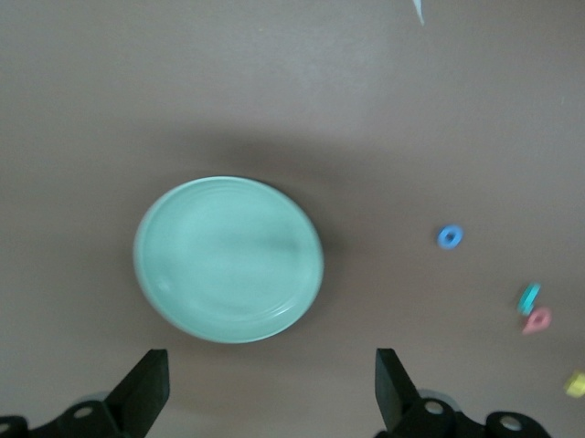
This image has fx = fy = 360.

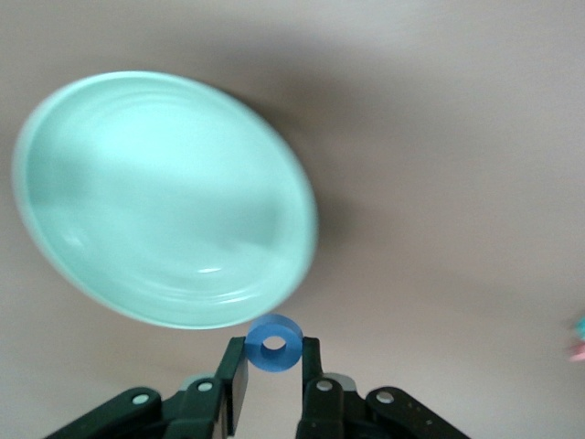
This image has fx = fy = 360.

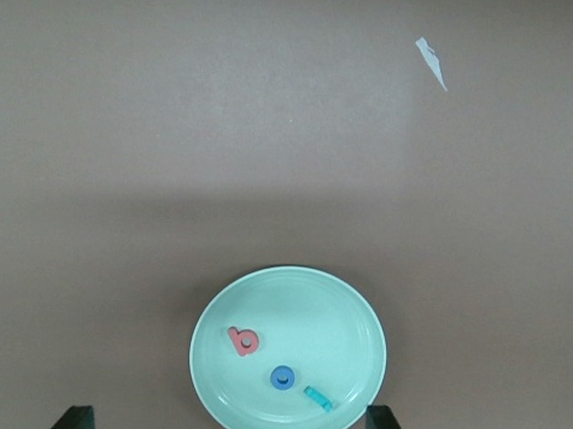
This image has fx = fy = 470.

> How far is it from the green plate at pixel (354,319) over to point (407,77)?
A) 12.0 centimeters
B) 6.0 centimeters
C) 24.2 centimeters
C
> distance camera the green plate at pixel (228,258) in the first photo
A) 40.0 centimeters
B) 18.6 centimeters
A
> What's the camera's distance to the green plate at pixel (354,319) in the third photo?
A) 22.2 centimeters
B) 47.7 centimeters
B
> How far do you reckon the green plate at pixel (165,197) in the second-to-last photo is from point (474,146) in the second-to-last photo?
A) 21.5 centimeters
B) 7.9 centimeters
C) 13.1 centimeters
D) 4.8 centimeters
A
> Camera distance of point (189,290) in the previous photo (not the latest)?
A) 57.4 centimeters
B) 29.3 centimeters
B
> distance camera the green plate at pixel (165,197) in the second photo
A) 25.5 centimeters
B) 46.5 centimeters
A
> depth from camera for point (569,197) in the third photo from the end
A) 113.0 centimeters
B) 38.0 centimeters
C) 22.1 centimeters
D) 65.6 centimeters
B
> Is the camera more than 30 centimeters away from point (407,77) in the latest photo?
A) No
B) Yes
B
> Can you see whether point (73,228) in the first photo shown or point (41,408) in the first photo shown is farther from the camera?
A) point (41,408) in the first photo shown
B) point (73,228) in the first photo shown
A
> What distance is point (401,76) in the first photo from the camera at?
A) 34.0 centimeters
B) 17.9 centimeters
A
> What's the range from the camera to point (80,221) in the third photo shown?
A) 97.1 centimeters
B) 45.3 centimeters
B
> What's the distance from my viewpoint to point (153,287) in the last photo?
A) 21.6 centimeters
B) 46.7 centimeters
B
